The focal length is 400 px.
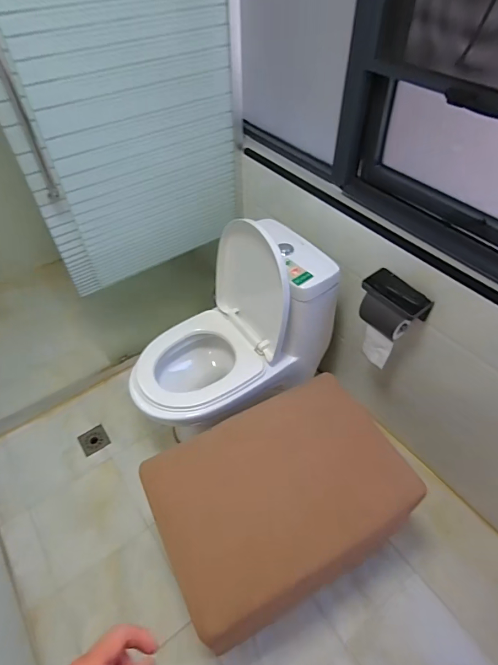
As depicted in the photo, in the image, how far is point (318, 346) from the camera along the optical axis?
137.4cm

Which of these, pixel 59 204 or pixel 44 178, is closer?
pixel 44 178

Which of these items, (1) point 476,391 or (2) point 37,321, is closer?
(1) point 476,391

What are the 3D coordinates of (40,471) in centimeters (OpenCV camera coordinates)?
(-76.7, 51.2, 147.0)

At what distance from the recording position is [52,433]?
1.571 metres

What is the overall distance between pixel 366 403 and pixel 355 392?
5.4 cm

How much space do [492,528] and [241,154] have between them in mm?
1498

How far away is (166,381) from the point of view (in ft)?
4.499

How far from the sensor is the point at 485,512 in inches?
50.37

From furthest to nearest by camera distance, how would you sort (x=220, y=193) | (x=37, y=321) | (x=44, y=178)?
(x=37, y=321)
(x=220, y=193)
(x=44, y=178)

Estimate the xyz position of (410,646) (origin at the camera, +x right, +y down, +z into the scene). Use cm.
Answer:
(46.0, 89.6, 114.1)

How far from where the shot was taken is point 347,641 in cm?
113.3

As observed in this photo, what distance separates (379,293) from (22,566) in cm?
137.0

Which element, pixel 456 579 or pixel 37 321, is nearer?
pixel 456 579

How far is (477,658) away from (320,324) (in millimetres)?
1050

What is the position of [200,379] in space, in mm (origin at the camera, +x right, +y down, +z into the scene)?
(-174, 168, 1443)

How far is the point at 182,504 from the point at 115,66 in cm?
115.5

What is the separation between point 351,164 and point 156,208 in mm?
672

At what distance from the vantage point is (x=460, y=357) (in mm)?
1114

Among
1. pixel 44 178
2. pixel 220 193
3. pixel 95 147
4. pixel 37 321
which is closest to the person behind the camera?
pixel 44 178

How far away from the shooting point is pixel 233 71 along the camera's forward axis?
1.237m

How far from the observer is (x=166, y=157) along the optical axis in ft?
4.337

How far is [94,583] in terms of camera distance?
1.194 metres
